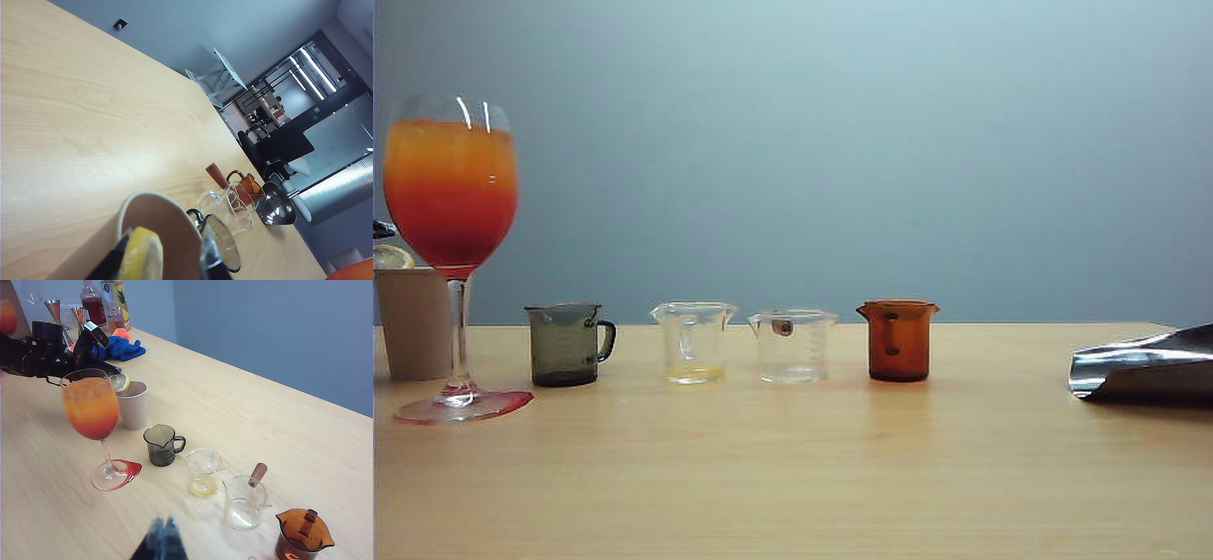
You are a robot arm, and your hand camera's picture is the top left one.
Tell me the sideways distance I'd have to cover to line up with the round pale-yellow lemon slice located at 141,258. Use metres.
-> left: 0.007 meters
